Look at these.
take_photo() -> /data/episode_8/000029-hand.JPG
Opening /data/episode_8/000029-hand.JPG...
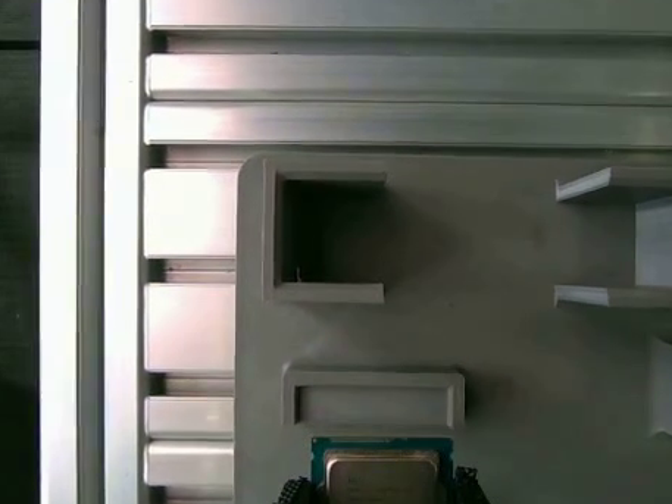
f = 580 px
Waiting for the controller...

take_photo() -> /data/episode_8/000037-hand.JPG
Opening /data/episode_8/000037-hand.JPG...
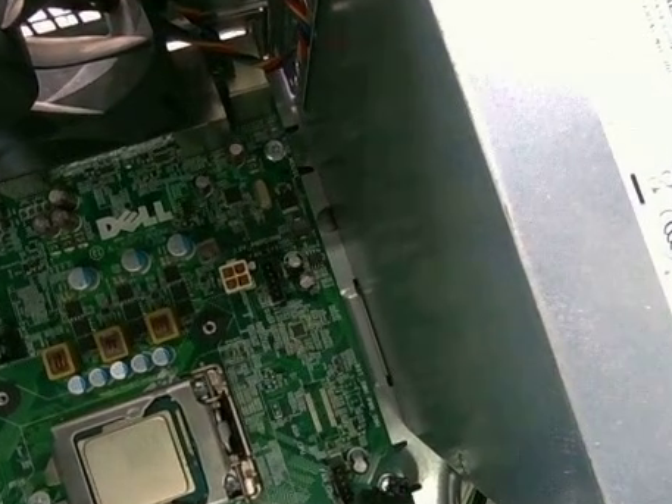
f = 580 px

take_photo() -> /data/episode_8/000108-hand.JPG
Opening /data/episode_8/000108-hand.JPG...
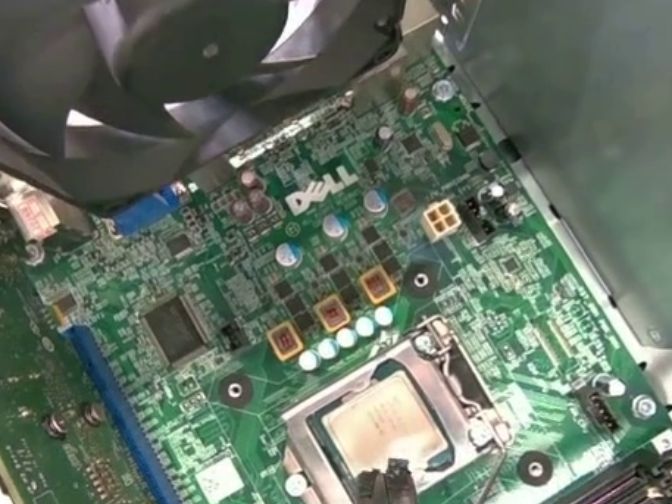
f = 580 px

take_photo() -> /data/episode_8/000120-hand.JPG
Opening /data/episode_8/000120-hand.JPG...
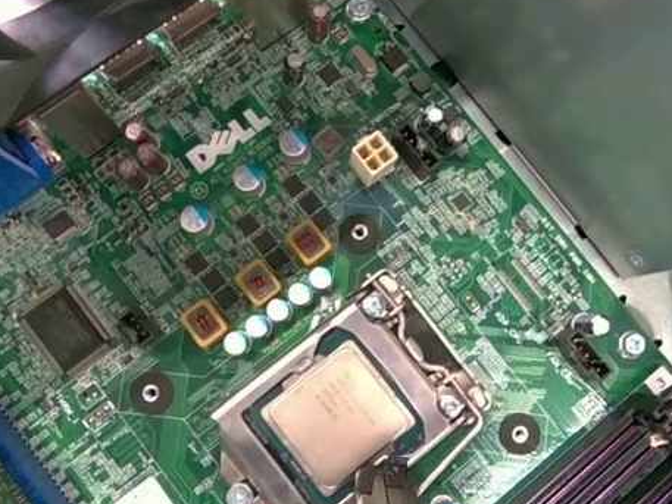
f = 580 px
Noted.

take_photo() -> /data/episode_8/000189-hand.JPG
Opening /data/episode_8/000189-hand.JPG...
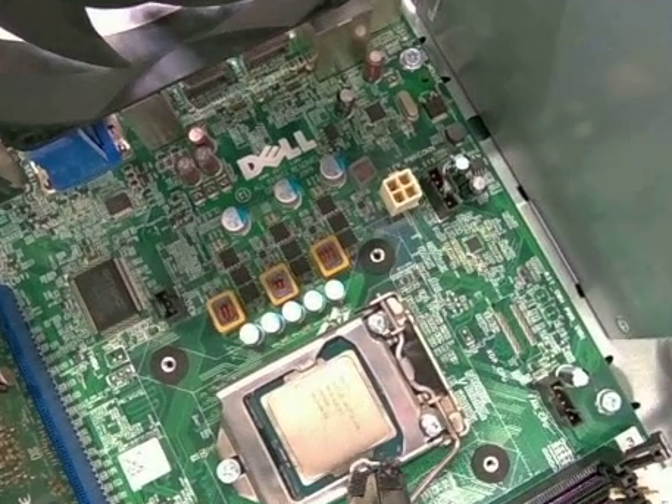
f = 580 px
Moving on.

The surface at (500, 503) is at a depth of 0.181 metres.
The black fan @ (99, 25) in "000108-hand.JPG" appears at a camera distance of 0.106 metres.
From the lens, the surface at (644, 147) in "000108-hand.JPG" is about 0.150 metres away.
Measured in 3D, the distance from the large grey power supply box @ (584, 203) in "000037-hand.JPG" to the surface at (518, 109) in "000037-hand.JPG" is 0.017 metres.
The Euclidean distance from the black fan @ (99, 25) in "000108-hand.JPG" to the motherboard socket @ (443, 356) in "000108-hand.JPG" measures 0.146 metres.
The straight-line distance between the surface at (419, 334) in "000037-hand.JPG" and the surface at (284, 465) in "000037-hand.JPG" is 0.089 metres.
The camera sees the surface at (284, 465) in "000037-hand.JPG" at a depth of 0.213 metres.
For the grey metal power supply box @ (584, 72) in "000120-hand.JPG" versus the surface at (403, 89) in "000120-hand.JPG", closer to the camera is the grey metal power supply box @ (584, 72) in "000120-hand.JPG".
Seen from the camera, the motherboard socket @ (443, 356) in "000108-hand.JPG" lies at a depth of 0.201 metres.
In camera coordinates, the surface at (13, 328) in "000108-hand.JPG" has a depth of 0.168 metres.
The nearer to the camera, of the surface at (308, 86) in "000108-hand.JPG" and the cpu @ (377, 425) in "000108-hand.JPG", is the surface at (308, 86) in "000108-hand.JPG".
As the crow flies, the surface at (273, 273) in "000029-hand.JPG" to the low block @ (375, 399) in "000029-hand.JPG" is 0.059 metres.
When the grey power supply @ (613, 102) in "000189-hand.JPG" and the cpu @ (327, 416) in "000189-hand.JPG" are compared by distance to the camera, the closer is the grey power supply.
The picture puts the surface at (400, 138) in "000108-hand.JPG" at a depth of 0.217 metres.
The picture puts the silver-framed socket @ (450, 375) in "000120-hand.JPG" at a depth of 0.166 metres.
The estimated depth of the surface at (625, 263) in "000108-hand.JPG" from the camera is 0.192 metres.
